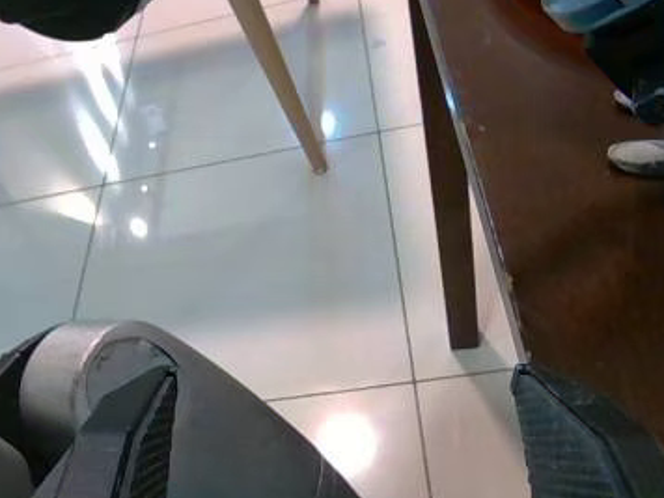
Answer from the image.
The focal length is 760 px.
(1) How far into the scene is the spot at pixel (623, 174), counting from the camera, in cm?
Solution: about 29.9 cm
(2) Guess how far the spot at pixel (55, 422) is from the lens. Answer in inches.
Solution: about 10.8 in
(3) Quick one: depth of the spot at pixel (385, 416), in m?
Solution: about 0.920 m
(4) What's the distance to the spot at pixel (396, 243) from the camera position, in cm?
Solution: about 112.6 cm
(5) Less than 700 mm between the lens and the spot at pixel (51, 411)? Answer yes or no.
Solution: yes
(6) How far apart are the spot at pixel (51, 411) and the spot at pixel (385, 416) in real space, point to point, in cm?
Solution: about 68.3 cm
